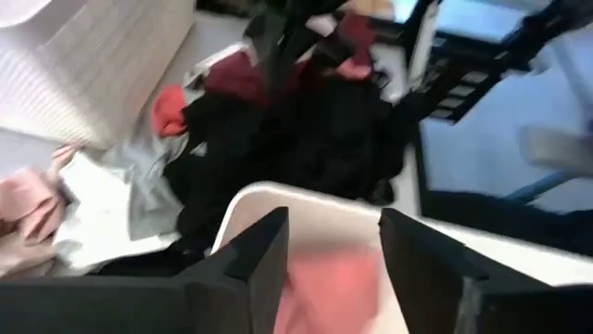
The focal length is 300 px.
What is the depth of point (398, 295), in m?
0.088
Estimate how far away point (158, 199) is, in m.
0.358
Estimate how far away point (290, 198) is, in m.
0.208
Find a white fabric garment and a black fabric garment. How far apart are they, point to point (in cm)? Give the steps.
White fabric garment: pixel (94, 241), depth ≈ 34.0 cm
Black fabric garment: pixel (491, 213), depth ≈ 61.2 cm
Difference in the image plane ≈ 63.0 cm
Depth difference = 61.2 − 34.0 = 27.2 cm
Total distance = √(difference in the image plane² + depth difference²) = √(63.0² + 27.2²) = 68.6 cm
